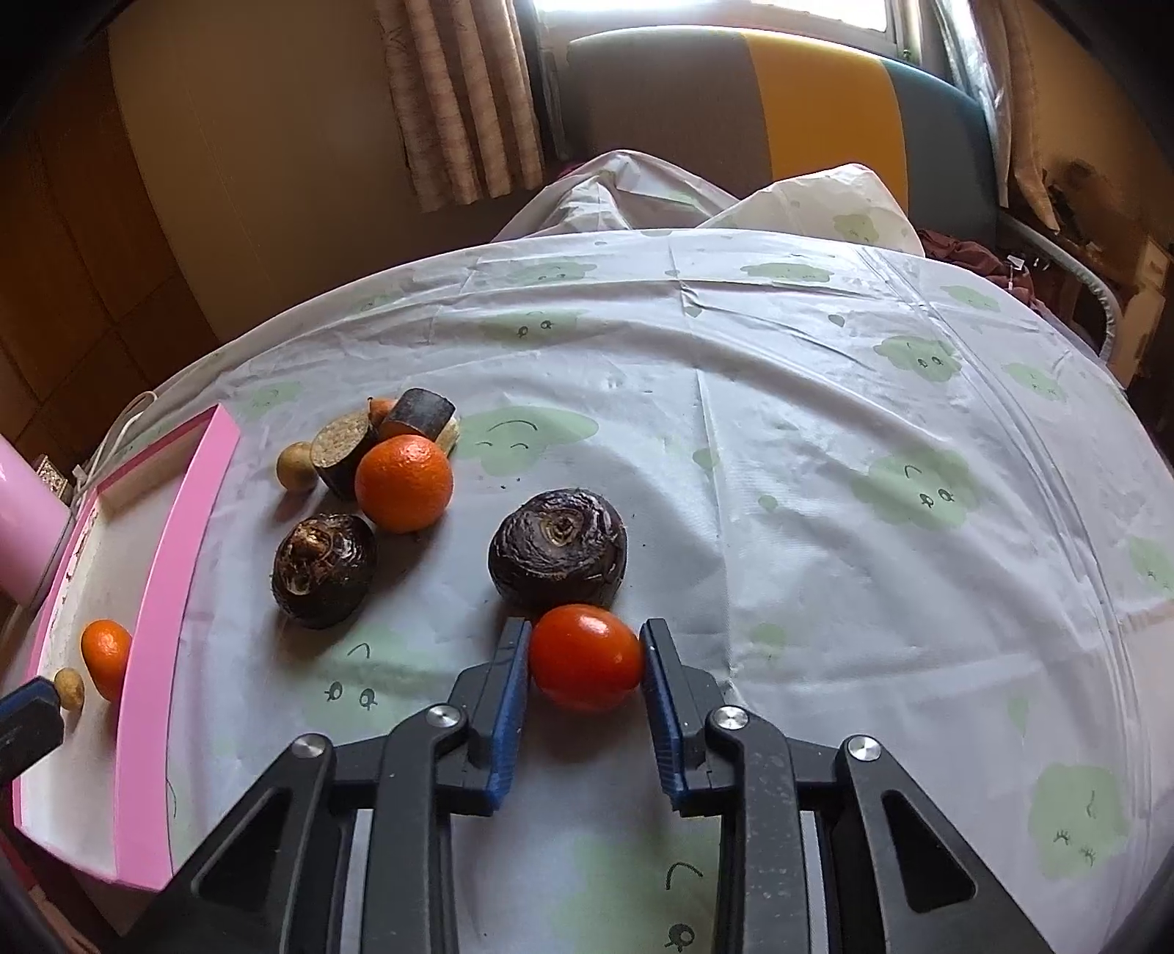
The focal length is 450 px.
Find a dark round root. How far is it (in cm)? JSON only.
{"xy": [558, 550], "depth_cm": 13.2}
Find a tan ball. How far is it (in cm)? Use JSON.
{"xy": [295, 464], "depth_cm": 19.1}
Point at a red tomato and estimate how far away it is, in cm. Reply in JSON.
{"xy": [585, 656], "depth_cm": 10.5}
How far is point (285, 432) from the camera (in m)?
0.24
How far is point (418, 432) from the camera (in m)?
0.17
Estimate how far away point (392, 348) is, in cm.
28.2
